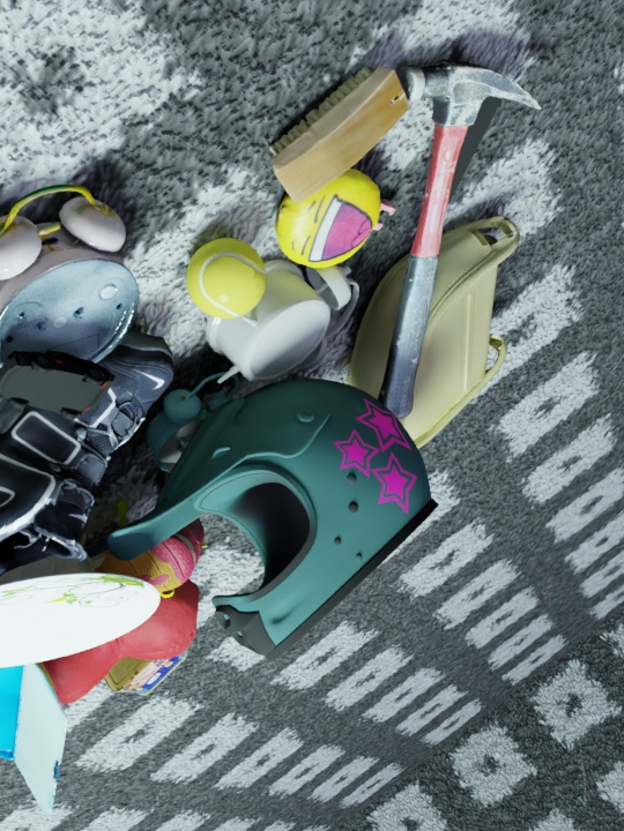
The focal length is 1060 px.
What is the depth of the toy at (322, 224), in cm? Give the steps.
Edge pixels: (278, 244), (381, 201)
True span across the view ≈ 9.3 cm
Span in pixels = √((381 - 278)² + (244 - 201)²) = 112 px
Depth = focal length × true span / span in pixels = 1060 × 9.3 / 112 = 88.0 cm
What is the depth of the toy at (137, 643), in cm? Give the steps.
Edge pixels: (50, 683), (199, 599)
True span across the view ≈ 19.1 cm
Span in pixels = √((199 - 50)² + (683 - 599)²) = 171 px
Depth = focal length × true span / span in pixels = 1060 × 19.1 / 171 = 118.4 cm
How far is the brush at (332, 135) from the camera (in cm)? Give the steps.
Edge pixels: (280, 183), (400, 80)
True span across the view ≈ 12.3 cm
Span in pixels = √((400 - 280)² + (183 - 80)²) = 158 px
Depth = focal length × true span / span in pixels = 1060 × 12.3 / 158 = 82.5 cm
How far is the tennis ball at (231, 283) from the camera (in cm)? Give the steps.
Edge pixels: (226, 237), (226, 319)
True span across the view ≈ 6.7 cm
Span in pixels = 319 - 237 = 82 px
Depth = focal length × true span / span in pixels = 1060 × 6.7 / 82 = 86.6 cm
